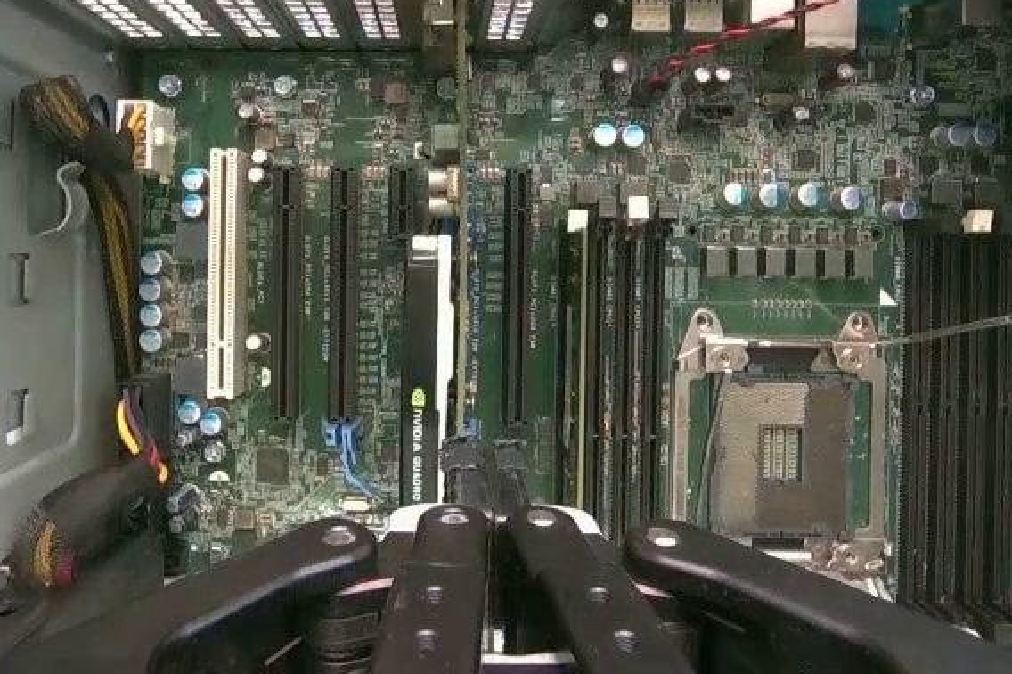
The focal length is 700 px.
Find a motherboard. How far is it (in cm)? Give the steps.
Position in the image: (597, 268)
Edges: (143, 290), (909, 290)
Span in the image = 909 - 143 = 766 px
Actual span ≈ 27.2 cm
Distance from the camera = focal length × actual span / span in the image = 700 × 27.2 / 766 = 24.9 cm
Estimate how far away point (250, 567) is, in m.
0.093
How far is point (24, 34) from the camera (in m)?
0.193
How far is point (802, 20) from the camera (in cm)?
22.3
